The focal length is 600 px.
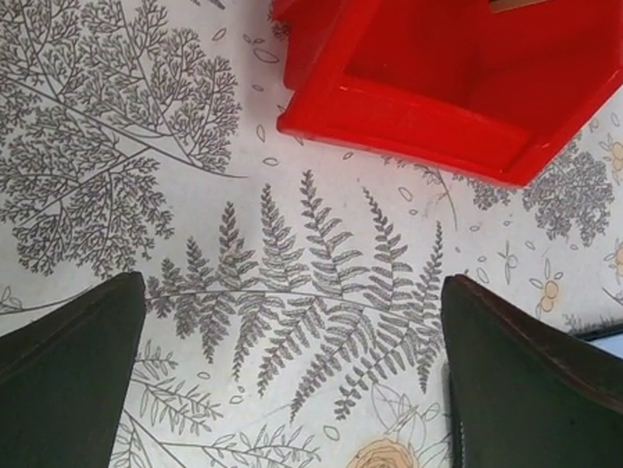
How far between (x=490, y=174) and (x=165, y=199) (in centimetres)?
13.4

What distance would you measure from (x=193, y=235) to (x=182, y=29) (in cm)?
7.9

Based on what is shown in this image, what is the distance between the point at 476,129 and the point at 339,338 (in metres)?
0.10

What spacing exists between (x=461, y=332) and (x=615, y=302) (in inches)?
9.66

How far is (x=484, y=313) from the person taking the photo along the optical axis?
118mm

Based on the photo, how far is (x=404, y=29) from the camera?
270 mm

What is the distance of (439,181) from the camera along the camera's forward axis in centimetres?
28.1

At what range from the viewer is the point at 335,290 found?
25.4 centimetres

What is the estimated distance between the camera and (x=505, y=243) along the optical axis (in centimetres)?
30.0

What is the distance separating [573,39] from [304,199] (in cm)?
12.8

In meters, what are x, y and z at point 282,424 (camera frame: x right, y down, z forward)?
(-0.012, 0.076, 0.242)

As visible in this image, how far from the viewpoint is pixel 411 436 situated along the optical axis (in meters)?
0.27

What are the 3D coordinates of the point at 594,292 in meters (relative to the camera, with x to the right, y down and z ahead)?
(0.155, 0.032, 0.329)

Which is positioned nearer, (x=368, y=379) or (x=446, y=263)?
(x=368, y=379)

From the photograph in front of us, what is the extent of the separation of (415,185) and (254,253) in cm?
8.5

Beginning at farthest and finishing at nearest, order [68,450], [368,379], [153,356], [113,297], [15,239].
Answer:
[368,379] → [153,356] → [15,239] → [113,297] → [68,450]

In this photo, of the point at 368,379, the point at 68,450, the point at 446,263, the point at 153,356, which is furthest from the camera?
the point at 446,263

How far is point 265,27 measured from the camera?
0.24 metres

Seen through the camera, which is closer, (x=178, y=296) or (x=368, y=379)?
(x=178, y=296)

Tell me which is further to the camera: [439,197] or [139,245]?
[439,197]

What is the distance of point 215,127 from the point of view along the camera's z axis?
9.11 inches

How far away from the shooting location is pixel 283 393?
243 mm

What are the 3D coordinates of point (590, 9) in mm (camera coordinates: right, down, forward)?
(112, -90, 236)
